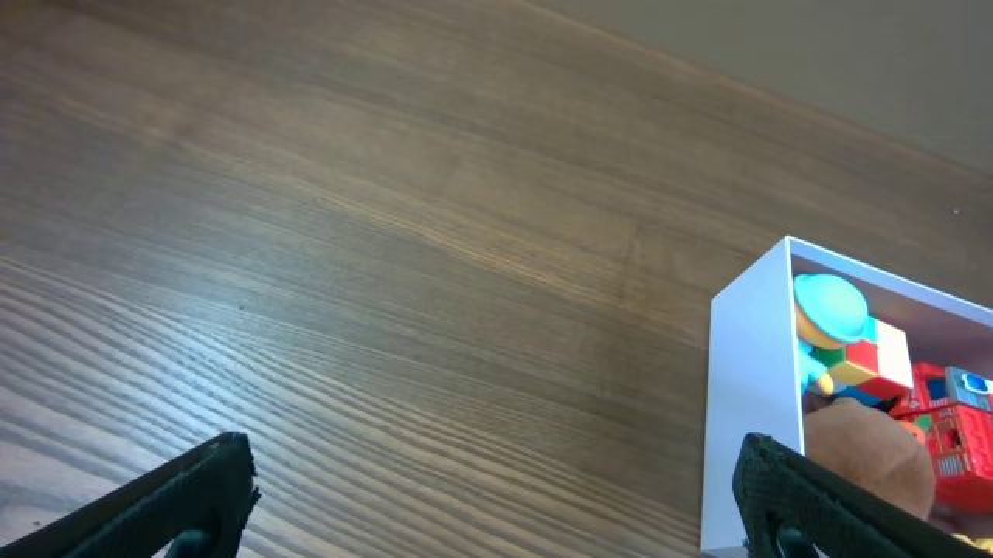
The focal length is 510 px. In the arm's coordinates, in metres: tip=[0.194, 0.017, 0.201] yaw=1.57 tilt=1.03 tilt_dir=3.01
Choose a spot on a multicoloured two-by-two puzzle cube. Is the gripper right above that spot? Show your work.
Multicoloured two-by-two puzzle cube: at (871, 363)
Going straight down, the gripper lands at: (414, 547)
Error right in the image ≈ 0.296 m
Error up in the image ≈ 0.113 m
Image right, in the arm's axes = (cos(yaw), sin(yaw)) = (cos(1.57), sin(1.57)) = (0.001, 1.000)
Image up, in the arm's axes = (-sin(yaw), cos(yaw)) = (-1.000, 0.001)
Move = error right * image right + error up * image up = 0.296 * (0.001, 1.000) + 0.113 * (-1.000, 0.001) = (-0.113, 0.296) m
Target = tip + move = (0.194, 0.017) + (-0.113, 0.296) = (0.081, 0.313) m
Length of the move = sqrt((-0.113)^2 + 0.296^2) = 0.317 m
Lined up (within 0.02 m)? 0.317 >= 0.02, so no
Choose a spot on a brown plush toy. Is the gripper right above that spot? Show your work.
Brown plush toy: at (860, 444)
Going straight down, the gripper lands at: (414, 547)
Error right in the image ≈ 0.243 m
Error up in the image ≈ 0.051 m
Image right, in the arm's axes = (cos(yaw), sin(yaw)) = (cos(1.57), sin(1.57)) = (0.001, 1.000)
Image up, in the arm's axes = (-sin(yaw), cos(yaw)) = (-1.000, 0.001)
Move = error right * image right + error up * image up = 0.243 * (0.001, 1.000) + 0.051 * (-1.000, 0.001) = (-0.051, 0.243) m
Target = tip + move = (0.194, 0.017) + (-0.051, 0.243) = (0.143, 0.260) m
Length of the move = sqrt((-0.051)^2 + 0.243^2) = 0.248 m
Lined up (within 0.02 m)? 0.248 >= 0.02, so no
